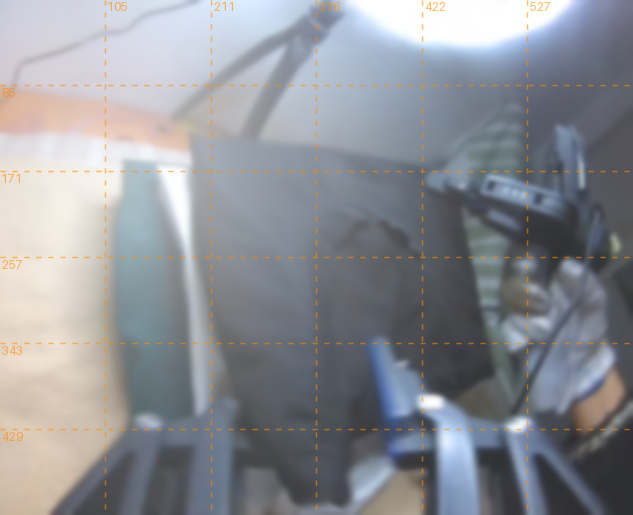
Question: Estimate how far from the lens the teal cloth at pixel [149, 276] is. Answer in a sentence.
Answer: Along the camera's viewing axis, the teal cloth at pixel [149, 276] is 4.5 inches out.

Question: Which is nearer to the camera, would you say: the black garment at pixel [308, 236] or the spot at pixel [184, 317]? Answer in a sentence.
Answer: In the depth comparison of the black garment at pixel [308, 236] and the spot at pixel [184, 317], the closer one is the spot at pixel [184, 317].

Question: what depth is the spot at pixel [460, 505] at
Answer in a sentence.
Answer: The depth of the spot at pixel [460, 505] is 1.5 inches.

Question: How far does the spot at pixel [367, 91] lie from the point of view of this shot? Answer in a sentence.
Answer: Measured from the camera, the spot at pixel [367, 91] is 15.2 inches away.

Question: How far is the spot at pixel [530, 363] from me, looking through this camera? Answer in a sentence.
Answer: Relative to the camera, the spot at pixel [530, 363] sits at a depth of 7.9 inches.

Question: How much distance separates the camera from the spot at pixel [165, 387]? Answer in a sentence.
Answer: The distance from the camera to the spot at pixel [165, 387] comes out to 3.8 inches.

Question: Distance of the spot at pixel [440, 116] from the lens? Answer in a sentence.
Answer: The camera sees the spot at pixel [440, 116] at a depth of 19.4 inches.

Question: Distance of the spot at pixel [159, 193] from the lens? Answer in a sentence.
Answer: The image puts the spot at pixel [159, 193] at a depth of 5.1 inches.

